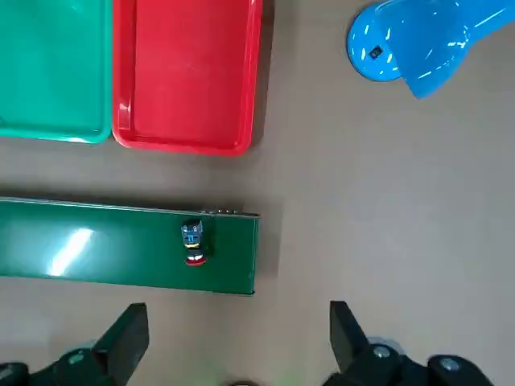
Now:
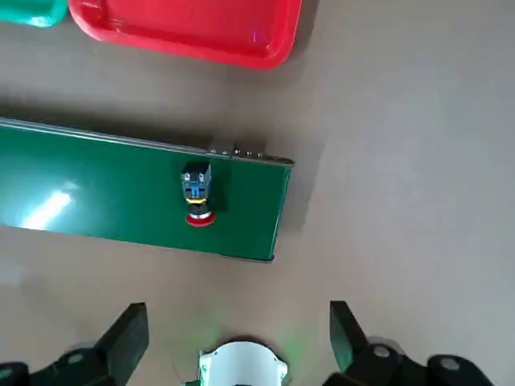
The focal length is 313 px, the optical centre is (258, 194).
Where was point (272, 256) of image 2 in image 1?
[253, 291]
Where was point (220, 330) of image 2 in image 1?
[220, 378]
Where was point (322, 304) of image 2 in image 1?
[303, 341]
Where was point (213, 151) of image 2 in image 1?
[203, 212]
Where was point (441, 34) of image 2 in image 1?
[346, 126]
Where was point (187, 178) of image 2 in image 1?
[185, 230]
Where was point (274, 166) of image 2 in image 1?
[246, 219]
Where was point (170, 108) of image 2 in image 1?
[173, 187]
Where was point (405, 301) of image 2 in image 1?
[374, 332]
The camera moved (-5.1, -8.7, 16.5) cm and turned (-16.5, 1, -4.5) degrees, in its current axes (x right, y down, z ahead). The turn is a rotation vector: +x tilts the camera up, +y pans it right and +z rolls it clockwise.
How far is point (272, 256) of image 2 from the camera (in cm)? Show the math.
Match in image 1: (253, 291)
Lens distortion: small
Corrected for the turn = (253, 291) rotated by (16.5, -1, 4.5) degrees = (244, 197)
Disparity in y = 197 - 256 = -59 px
Pixels from centre = 197 - 194 = 3 px
Depth = (focal length * move down - pixels from centre * move ahead) / disparity = (313 * (-8.7) - 3 * 16.5) / (-59) = (-2723.1 - 49.5) / (-59) = -2772.6 / (-59) = 47.0 cm
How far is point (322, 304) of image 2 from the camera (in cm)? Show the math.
Match in image 1: (303, 341)
Lens distortion: small
Corrected for the turn = (303, 341) rotated by (16.5, -1, 4.5) degrees = (287, 244)
Disparity in y = 244 - 304 = -60 px
Pixels from centre = 244 - 194 = 50 px
Depth = (focal length * move down - pixels from centre * move ahead) / disparity = (313 * (-8.7) - 50 * 16.5) / (-60) = (-2723.1 - 825) / (-60) = -3548.1 / (-60) = 59.1 cm
